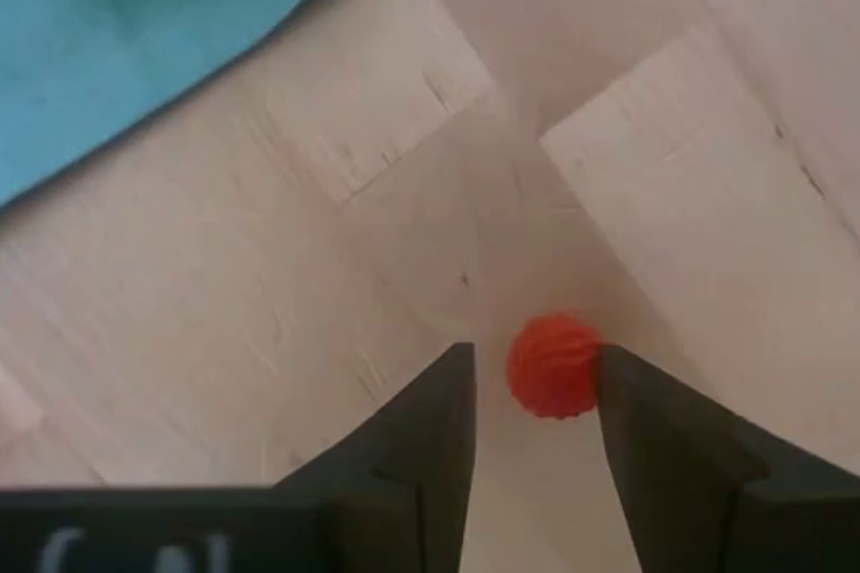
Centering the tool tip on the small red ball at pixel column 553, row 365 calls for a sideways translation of 0.1 centimetres right.
